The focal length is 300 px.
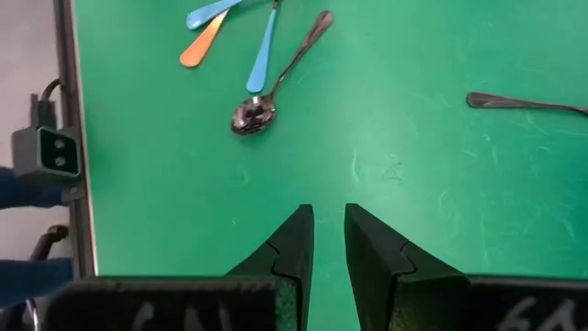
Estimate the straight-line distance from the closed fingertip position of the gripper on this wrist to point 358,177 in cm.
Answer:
20.0

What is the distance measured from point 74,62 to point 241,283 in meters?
0.43

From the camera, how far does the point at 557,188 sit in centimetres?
28.8

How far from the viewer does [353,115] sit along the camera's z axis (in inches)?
12.41

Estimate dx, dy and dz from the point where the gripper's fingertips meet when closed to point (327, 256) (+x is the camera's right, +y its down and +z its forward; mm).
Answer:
(19, 67, 180)

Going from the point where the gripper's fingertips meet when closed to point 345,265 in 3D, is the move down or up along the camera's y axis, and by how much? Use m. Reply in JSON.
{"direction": "down", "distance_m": 0.075}

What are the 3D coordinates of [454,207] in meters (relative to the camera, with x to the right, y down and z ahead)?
(0.153, 0.039, 0.291)

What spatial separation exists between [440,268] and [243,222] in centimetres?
25.4

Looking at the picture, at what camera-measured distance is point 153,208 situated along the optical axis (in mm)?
310

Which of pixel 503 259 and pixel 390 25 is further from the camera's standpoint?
pixel 390 25

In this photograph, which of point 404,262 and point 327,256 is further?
point 327,256

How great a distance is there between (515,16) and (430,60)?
109 millimetres

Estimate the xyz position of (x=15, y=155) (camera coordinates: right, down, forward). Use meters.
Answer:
(-0.265, -0.011, 0.279)

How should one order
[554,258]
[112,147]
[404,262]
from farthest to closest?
[112,147], [554,258], [404,262]

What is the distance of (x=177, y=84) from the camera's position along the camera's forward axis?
0.34 meters

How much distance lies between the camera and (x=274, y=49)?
0.34 metres

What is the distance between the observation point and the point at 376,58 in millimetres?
326

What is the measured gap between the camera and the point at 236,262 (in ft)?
0.96

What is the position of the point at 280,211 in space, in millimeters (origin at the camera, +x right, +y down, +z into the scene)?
(-16, 43, 301)

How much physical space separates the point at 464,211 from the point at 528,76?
0.526ft

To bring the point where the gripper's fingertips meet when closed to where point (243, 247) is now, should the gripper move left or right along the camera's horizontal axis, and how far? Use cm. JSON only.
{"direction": "left", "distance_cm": 6.4}

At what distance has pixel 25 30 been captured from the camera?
1443 mm

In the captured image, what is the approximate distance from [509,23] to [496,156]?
152 millimetres

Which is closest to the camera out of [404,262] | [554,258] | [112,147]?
[404,262]

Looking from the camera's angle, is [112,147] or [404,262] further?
[112,147]

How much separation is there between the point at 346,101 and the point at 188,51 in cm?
18.9

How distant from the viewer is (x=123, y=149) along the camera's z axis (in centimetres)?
32.5
